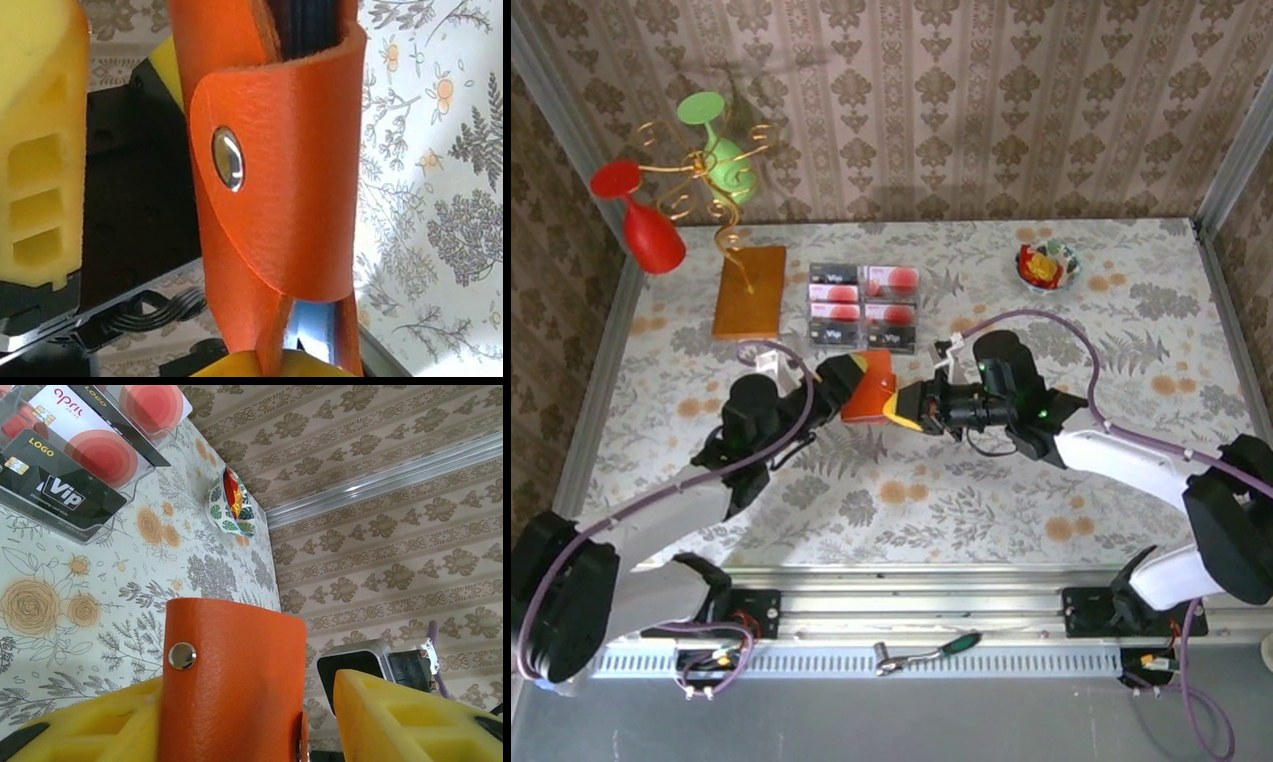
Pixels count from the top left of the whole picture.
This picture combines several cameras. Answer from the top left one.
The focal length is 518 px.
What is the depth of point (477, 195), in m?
0.283
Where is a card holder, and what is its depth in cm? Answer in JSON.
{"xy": [271, 131], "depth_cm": 6.9}
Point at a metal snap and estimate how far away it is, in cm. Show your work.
Location: (227, 159)
Edges: (221, 127), (234, 191)
Span in pixels = sqrt((234 - 221)^2 + (191 - 127)^2) = 65 px
Physical span ≈ 1.0 cm
Distance = focal length * physical span / span in pixels = 518 * 1.0 / 65 = 8.0 cm
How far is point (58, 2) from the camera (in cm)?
8.4
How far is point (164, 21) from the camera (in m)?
0.620
